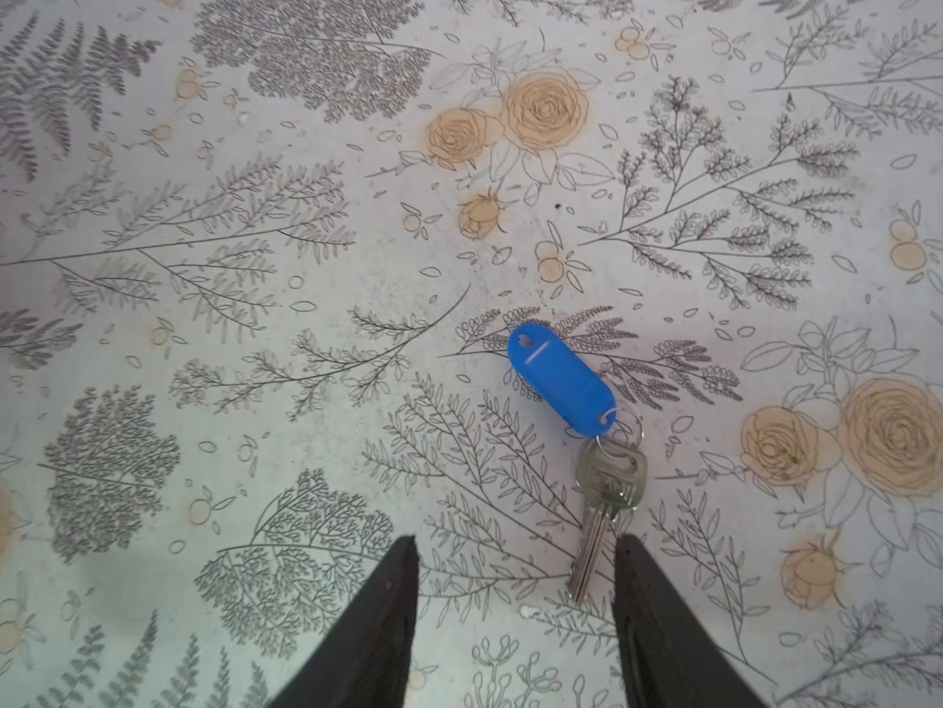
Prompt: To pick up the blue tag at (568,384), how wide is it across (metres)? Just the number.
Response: 0.019

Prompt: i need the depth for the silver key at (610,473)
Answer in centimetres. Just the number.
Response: 15.4

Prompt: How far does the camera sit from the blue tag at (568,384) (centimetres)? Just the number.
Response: 15.3

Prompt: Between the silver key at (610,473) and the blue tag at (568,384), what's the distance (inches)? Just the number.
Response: 1.3

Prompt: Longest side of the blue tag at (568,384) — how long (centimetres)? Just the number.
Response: 4.9

